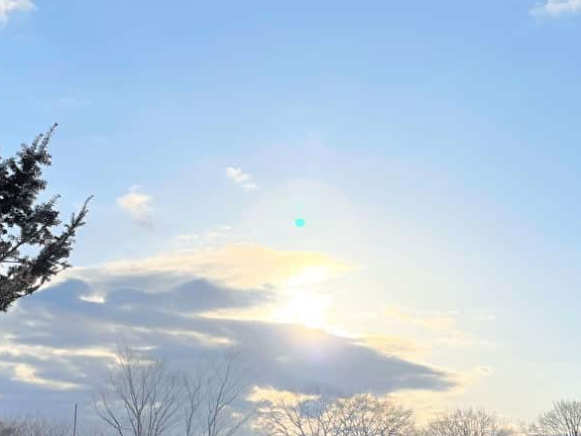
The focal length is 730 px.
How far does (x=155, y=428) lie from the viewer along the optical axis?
177ft

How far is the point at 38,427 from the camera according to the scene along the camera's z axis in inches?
2259

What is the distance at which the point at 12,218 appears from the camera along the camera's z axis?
7452mm

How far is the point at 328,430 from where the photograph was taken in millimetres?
73219

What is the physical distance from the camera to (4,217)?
739 centimetres

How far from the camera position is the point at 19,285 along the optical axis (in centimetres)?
771
